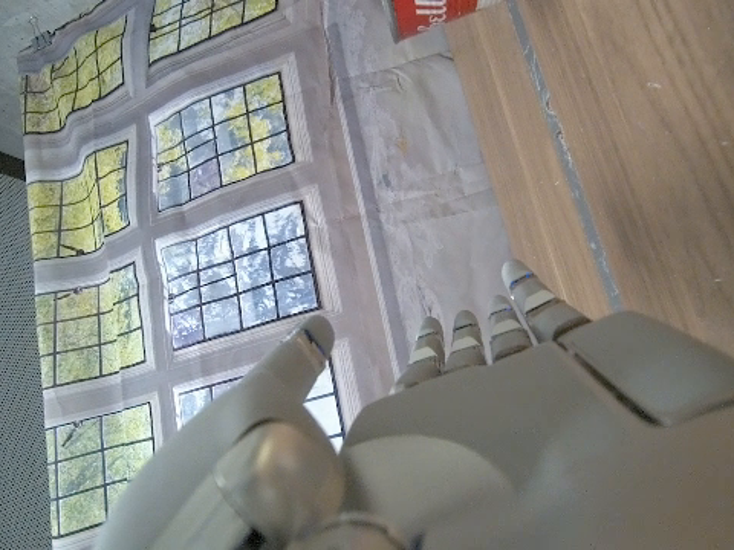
I want to know how far point (488, 34) is from the camera. Measure in millimetres. Answer: 346 millimeters
I want to know how far point (529, 97) is from the camera. Measure in millimetres. Answer: 282 millimeters
I want to know how far point (719, 130) is from the camera. Measure in millimetres. Answer: 113 millimeters
I want to know how far point (497, 60) is from the camera. Measure in millimetres. Answer: 339 millimeters
I want to know how far point (487, 155) is from the camera. Measure in millimetres. Answer: 486 millimeters
I want to know how far point (693, 329) is from the camera. Measure in millimetres. Answer: 150 millimeters
